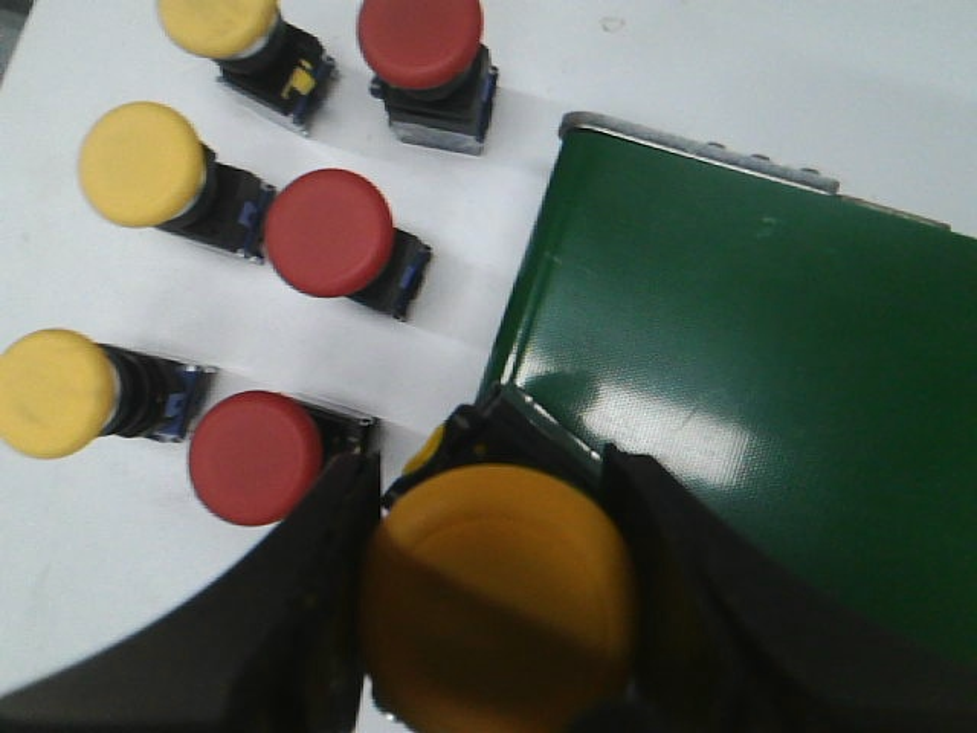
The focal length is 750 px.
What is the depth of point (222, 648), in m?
0.066
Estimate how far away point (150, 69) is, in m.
0.307
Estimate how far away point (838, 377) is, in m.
0.209
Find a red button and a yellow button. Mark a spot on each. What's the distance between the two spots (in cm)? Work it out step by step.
Red button: at (330, 222), depth ~ 21.6 cm
Yellow button: at (141, 164), depth ~ 22.4 cm
Gap across the image ~ 6.0 cm
Depth gap = 22.4 - 21.6 = 0.8 cm
Straight-line distance = sqrt(gap across the image**2 + depth gap**2) = sqrt(6.0**2 + 0.8**2) = 6.1 cm
